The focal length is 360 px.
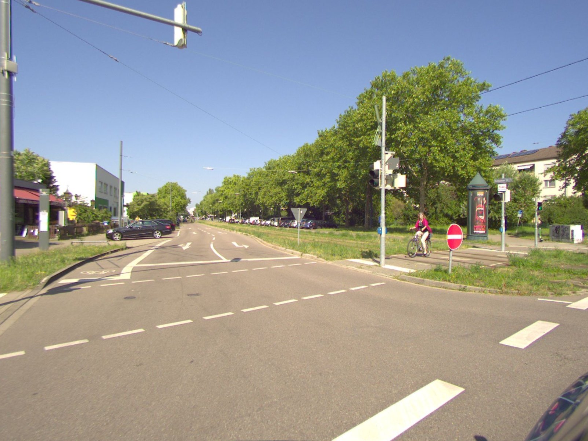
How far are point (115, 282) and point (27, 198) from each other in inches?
819

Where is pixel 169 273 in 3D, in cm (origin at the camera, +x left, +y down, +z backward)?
(334, 137, -969)

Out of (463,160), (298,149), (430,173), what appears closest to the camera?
(463,160)

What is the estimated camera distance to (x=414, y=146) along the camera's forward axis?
32.0 m

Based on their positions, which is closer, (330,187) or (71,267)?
(71,267)

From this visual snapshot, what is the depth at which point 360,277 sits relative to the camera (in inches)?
359

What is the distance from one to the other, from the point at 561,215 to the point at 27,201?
6669 centimetres

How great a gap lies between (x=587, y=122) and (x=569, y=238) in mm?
9103

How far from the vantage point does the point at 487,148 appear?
115ft

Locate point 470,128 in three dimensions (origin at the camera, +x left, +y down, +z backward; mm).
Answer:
(-16428, -8250, -34829)

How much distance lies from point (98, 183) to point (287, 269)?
186 feet

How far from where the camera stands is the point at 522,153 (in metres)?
75.2

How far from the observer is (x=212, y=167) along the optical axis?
162ft

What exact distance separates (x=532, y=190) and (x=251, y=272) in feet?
171

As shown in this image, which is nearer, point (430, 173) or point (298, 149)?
point (430, 173)

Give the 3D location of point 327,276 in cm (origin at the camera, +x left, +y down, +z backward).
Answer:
(-85, 135, -925)

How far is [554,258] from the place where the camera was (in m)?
14.2

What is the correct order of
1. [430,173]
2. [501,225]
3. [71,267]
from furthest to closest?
[501,225], [430,173], [71,267]

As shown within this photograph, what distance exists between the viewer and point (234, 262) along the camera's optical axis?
11.9m

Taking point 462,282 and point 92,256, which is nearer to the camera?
point 462,282

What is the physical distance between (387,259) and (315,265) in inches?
140

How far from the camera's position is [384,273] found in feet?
31.6

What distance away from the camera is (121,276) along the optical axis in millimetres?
9144
